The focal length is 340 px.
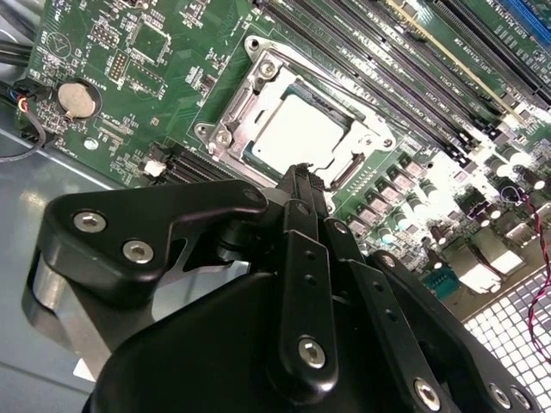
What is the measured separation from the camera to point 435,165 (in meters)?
0.208

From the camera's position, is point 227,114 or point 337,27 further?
point 227,114

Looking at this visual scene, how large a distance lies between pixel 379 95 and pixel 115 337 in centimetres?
17.0

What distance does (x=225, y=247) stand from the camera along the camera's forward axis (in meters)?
0.108

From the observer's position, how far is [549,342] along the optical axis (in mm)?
185

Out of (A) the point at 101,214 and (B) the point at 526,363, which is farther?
(B) the point at 526,363

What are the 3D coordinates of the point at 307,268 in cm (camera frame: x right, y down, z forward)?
(0.9, 1.7, 8.9)

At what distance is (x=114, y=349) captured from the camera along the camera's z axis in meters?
0.065

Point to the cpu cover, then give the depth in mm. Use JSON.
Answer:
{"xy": [250, 95], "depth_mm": 182}

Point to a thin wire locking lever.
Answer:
(328, 87)

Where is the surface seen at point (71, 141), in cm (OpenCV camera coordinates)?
(-12.3, -3.8, 20.5)

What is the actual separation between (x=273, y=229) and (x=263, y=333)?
4.7cm

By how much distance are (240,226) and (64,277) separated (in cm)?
5.0

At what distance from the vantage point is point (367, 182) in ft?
0.705

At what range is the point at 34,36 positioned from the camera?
186 millimetres

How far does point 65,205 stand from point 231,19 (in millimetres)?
134

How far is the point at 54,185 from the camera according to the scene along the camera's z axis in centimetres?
20.7

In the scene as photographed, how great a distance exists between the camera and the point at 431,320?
0.098 metres
